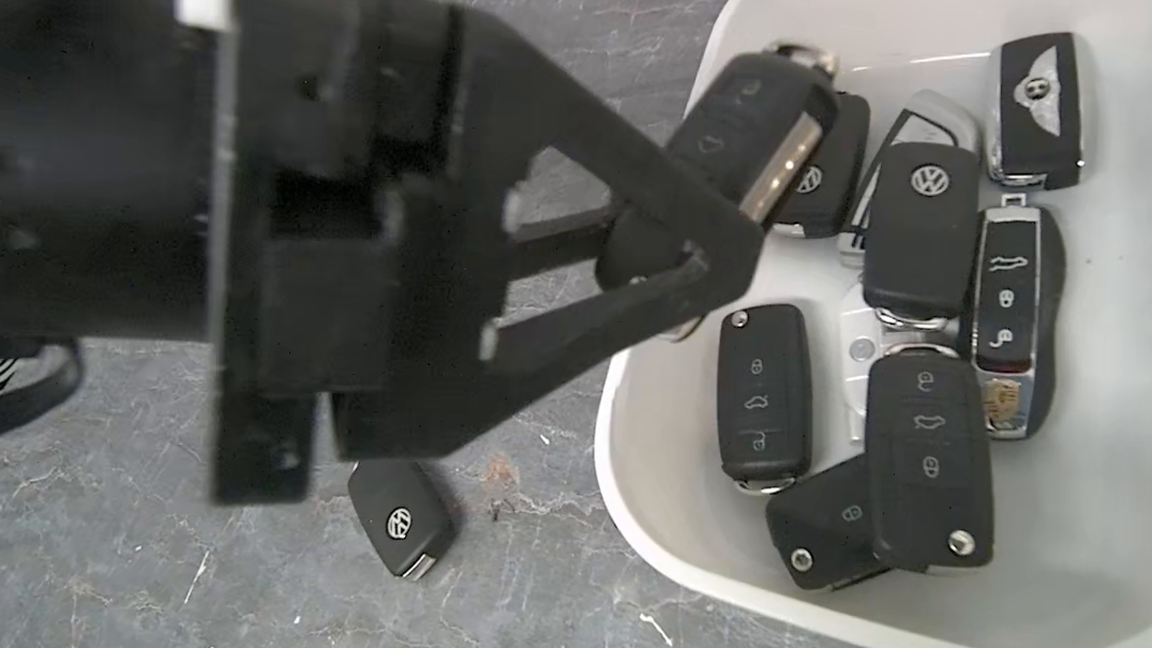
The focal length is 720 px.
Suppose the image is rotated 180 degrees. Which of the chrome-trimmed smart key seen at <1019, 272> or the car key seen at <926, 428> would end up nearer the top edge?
The car key.
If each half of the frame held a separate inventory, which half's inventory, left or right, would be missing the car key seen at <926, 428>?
Left.
